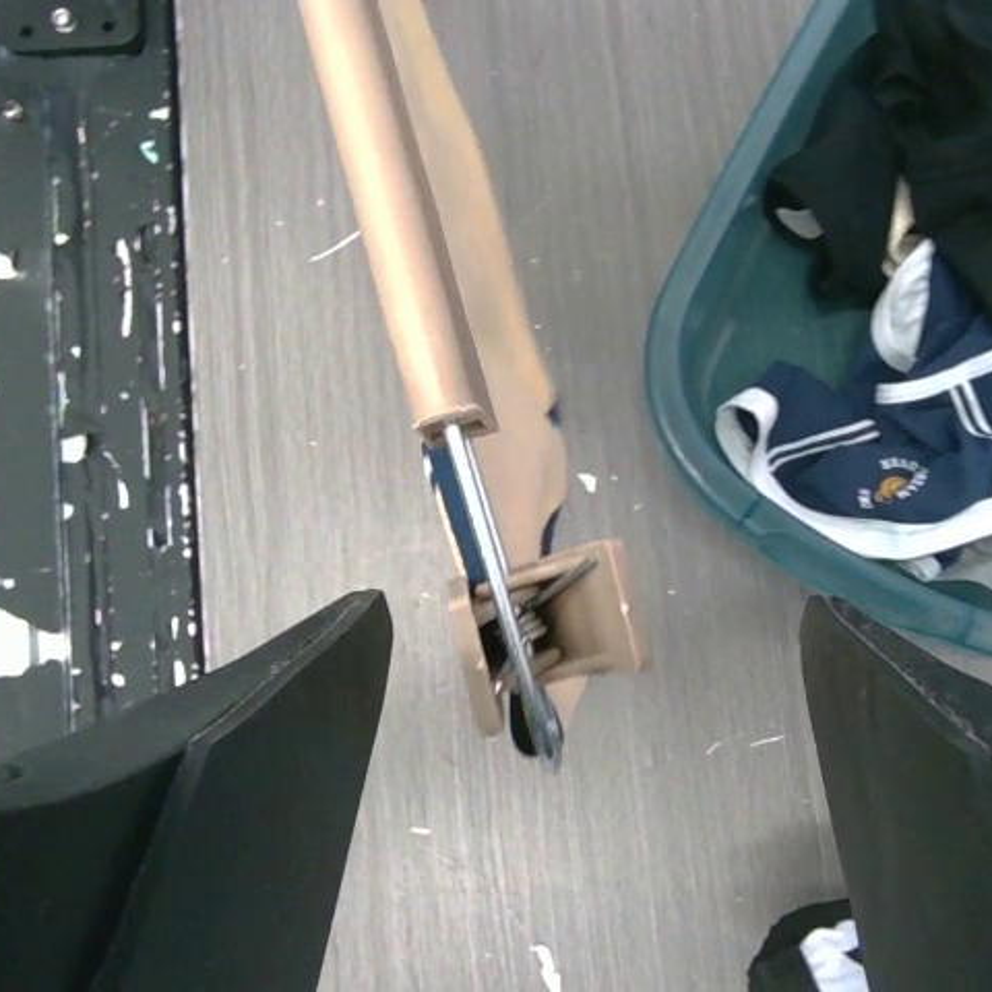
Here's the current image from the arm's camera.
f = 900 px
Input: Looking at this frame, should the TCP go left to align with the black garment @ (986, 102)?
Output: no
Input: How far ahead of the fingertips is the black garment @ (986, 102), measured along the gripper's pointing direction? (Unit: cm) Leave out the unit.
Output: 27.4
